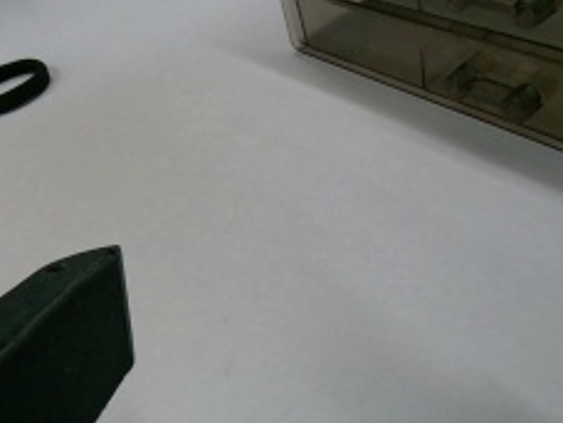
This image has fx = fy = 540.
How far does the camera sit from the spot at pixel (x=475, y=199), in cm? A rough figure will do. About 18 centimeters.
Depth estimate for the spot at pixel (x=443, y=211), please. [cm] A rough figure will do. I'd estimate 18 centimeters.
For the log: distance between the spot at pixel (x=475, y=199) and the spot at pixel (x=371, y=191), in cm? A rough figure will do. ~4 centimeters
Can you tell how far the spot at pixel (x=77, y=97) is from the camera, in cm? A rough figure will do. Roughly 30 centimeters from the viewpoint.
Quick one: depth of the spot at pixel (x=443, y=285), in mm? Its depth is about 159 millimeters.
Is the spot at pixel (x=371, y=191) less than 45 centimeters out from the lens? Yes.
